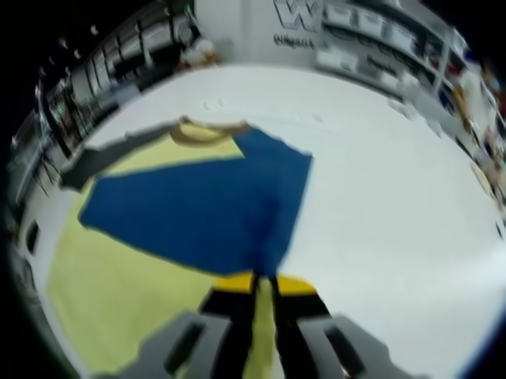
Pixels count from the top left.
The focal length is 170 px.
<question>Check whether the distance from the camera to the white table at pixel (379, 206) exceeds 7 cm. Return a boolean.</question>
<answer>true</answer>
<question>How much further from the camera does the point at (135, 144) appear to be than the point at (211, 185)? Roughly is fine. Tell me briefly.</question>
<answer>Roughly 7 cm.</answer>
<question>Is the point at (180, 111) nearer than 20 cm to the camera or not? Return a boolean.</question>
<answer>false</answer>
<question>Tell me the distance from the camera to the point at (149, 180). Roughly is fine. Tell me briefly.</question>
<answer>It's 16 cm away.</answer>
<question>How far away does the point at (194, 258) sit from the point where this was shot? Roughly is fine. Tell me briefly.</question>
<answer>Approximately 12 cm.</answer>
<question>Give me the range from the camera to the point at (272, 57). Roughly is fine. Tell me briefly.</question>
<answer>171 cm.</answer>
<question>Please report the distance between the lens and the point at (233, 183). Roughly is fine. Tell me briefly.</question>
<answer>It's 16 cm away.</answer>
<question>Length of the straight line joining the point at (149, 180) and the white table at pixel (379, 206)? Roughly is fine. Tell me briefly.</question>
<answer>It's about 27 cm.</answer>
